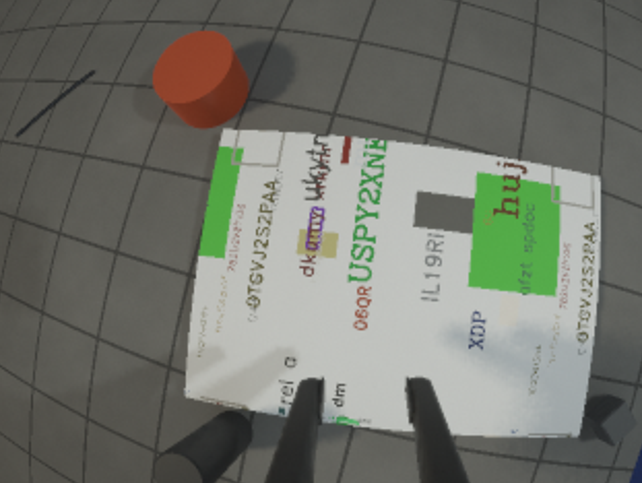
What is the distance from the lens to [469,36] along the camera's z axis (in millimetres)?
201

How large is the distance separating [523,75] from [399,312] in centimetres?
14.7

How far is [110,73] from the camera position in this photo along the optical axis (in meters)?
0.227

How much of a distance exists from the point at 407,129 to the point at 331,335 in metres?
0.107

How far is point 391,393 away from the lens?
0.167 meters

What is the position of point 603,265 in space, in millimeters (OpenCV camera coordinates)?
(143, 10, 172)

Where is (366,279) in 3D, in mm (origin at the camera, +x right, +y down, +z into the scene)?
(20, 17, 177)

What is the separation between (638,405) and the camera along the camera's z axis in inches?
6.19

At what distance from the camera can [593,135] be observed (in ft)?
0.602

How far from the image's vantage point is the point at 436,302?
17.1 cm

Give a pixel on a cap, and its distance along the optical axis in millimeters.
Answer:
(201, 79), 181 millimeters

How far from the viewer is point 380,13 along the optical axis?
8.26 inches

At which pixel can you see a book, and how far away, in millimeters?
[395,283], 175 millimeters

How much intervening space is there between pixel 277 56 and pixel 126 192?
0.365 feet

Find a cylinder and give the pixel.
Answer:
(203, 457)

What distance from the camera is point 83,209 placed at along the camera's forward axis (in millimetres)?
213
